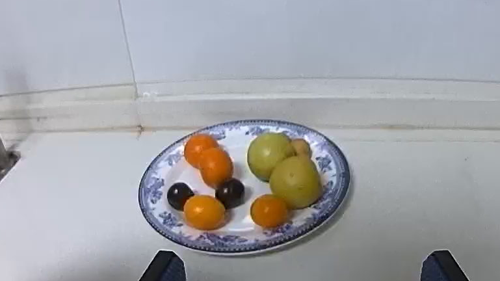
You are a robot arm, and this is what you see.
How wide is the big green-yellow fruit at (295, 181), for grasping purposes?

1.8 in

Tell me the distance from the camera to the big green-yellow fruit at (295, 181).

14.2 in

Depth of the blue-patterned white plate at (237, 237) from the viewer?

13.5 in

